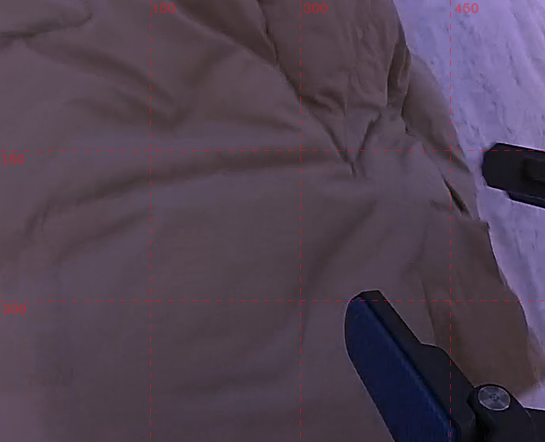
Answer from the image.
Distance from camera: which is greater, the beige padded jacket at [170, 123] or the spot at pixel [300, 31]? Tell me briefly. The spot at pixel [300, 31] sits farther back.
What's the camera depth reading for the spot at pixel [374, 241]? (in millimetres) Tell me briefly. Maybe 190 mm.
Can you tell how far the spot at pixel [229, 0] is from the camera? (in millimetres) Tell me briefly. Close to 172 mm.
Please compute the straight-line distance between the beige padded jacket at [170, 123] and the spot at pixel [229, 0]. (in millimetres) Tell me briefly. 55 mm
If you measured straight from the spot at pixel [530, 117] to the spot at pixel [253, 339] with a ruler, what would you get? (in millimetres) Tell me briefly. Roughly 455 mm in a straight line.
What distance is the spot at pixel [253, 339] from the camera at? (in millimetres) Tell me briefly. 154 mm.
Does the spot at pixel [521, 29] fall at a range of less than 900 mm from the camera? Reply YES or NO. YES
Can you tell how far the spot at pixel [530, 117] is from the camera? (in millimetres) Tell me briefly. Around 474 mm.
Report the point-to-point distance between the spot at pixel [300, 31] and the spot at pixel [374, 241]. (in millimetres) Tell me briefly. I'd say 90 mm.
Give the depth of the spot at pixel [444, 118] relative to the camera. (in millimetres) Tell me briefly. Depth: 313 mm.
